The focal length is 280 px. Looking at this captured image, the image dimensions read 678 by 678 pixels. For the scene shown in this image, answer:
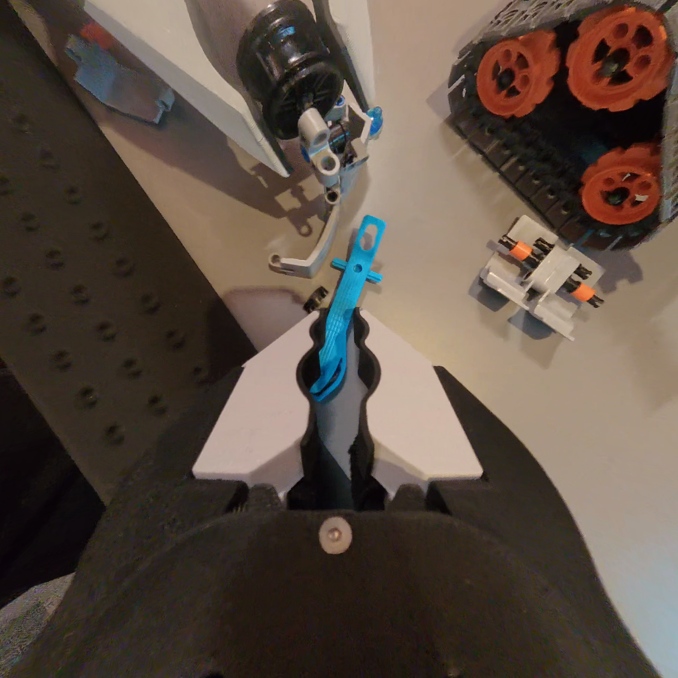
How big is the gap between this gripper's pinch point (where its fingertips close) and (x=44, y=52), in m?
0.211

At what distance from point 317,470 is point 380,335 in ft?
0.263

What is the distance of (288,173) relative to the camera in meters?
0.113

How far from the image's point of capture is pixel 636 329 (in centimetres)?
16.1

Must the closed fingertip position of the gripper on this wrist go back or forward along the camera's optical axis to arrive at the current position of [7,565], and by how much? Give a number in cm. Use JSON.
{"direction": "forward", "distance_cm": 2.2}

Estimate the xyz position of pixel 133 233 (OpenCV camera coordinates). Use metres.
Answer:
(-0.102, -0.052, 0.141)

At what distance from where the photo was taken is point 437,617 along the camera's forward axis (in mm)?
41

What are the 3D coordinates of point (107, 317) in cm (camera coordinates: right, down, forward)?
(-11.1, -1.0, 13.7)

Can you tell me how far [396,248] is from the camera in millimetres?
161

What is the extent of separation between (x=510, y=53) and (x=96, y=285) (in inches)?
8.95

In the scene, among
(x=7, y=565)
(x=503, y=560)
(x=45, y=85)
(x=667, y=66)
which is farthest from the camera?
(x=7, y=565)

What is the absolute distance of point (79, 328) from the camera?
0.447 feet

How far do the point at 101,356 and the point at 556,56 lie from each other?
24.6 centimetres

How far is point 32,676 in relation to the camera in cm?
3.8

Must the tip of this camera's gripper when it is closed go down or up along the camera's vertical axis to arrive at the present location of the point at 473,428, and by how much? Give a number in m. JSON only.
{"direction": "down", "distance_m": 0.038}

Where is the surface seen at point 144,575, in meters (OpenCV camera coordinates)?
(-0.030, 0.037, 0.044)

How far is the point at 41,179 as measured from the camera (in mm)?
138

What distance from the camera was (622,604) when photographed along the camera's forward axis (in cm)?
15.6

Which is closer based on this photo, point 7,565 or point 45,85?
point 45,85

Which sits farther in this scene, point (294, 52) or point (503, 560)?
point (294, 52)

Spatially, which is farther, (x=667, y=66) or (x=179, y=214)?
(x=179, y=214)

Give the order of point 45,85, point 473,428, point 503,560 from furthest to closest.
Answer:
point 45,85
point 473,428
point 503,560

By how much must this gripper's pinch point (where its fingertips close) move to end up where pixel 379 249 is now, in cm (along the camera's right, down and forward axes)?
(2.2, -3.6, 0.8)

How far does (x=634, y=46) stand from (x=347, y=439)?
19.9 centimetres

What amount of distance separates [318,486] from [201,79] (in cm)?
16.5

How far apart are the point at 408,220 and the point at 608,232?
108 millimetres

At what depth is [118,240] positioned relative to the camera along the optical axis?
0.140m
